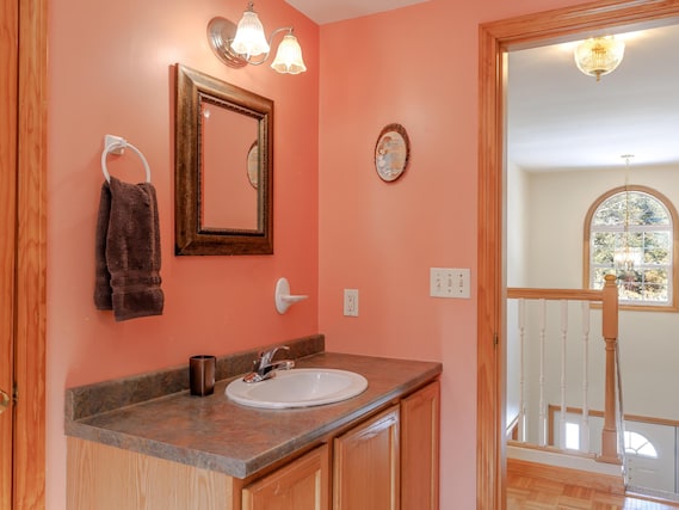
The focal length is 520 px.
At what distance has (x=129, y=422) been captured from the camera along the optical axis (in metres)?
1.31

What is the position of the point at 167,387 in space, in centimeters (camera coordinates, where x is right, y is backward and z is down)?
(-50, -155, 39)

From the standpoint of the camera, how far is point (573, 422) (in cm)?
594

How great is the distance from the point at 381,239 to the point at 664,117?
9.42ft

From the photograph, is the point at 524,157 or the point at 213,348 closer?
the point at 213,348

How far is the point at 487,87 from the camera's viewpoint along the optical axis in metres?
1.93

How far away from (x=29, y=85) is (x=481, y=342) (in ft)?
5.24

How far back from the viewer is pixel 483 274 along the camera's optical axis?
75.9 inches

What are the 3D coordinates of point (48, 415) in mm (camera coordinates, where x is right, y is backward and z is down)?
(-693, -1262, 381)

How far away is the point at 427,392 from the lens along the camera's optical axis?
1.90 m

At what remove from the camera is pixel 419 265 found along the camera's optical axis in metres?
2.08

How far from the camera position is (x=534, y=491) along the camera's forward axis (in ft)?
9.70

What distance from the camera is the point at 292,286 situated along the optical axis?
7.05 feet

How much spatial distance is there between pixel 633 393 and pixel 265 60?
5797 millimetres

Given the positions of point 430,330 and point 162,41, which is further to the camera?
point 430,330

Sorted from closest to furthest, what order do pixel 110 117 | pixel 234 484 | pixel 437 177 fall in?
pixel 234 484 → pixel 110 117 → pixel 437 177

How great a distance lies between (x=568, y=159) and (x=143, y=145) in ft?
16.4

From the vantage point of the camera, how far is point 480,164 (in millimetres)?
1939

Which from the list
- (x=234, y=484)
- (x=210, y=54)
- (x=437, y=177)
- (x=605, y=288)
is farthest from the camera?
(x=605, y=288)

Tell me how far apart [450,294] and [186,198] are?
1.02 meters

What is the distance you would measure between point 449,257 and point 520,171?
4459mm

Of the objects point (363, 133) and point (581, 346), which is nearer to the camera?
point (363, 133)

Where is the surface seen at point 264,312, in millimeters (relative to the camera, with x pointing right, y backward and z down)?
(-281, -1973, 215)
